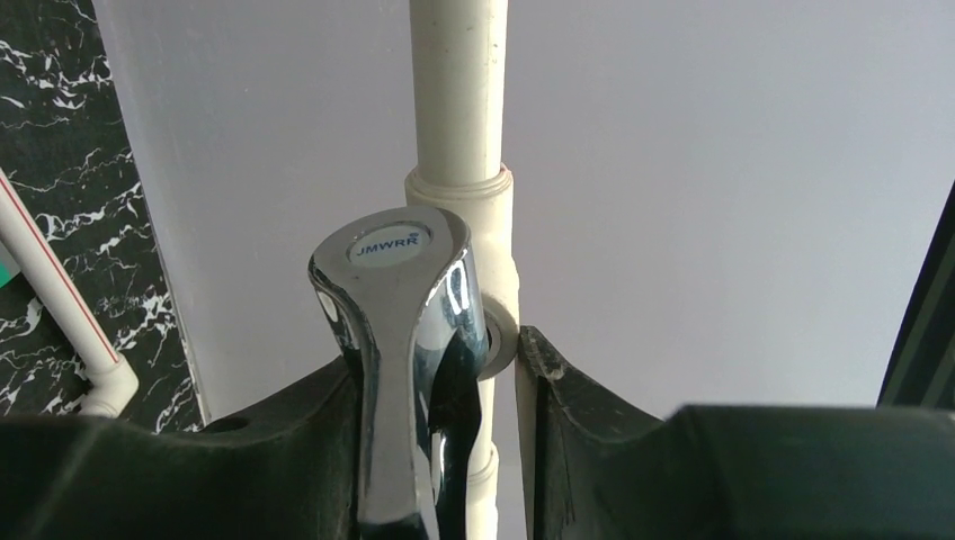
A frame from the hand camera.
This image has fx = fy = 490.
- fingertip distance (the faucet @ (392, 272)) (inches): 2.3
